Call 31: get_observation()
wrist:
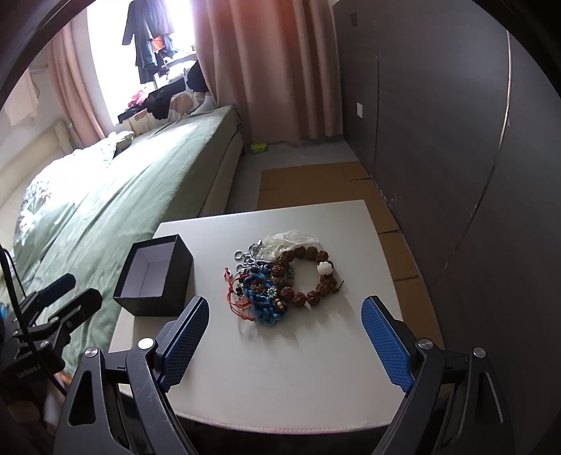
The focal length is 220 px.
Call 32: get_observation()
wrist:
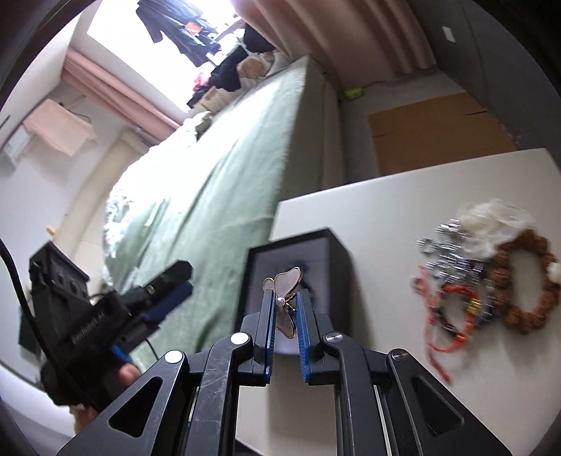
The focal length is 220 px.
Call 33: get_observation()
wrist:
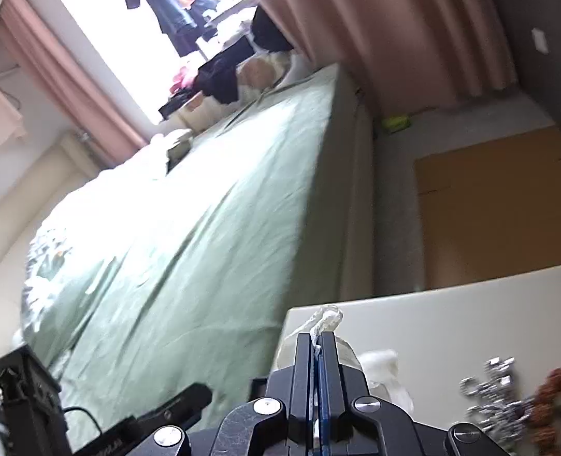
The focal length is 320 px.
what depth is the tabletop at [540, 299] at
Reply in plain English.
212 millimeters, roughly.

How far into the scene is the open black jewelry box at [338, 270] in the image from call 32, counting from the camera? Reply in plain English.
It's roughly 187 millimeters from the lens.

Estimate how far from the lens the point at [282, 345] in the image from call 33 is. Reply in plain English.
Depth: 356 millimeters.

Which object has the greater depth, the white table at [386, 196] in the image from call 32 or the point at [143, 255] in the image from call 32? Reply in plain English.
My answer is the point at [143, 255] in the image from call 32.

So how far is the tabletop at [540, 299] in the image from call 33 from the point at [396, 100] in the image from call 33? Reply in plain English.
I get 1423 millimeters.

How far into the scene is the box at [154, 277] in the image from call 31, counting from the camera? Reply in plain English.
That's 330 millimeters.

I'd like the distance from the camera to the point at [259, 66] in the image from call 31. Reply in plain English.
It's about 1127 millimeters away.

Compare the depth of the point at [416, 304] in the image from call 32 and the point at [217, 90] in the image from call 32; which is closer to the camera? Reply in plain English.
The point at [416, 304] in the image from call 32 is closer.

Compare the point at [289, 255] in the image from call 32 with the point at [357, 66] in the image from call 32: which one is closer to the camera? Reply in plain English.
The point at [289, 255] in the image from call 32, by the look of it.

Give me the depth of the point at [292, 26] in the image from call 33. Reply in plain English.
The point at [292, 26] in the image from call 33 sits about 1256 millimeters away.

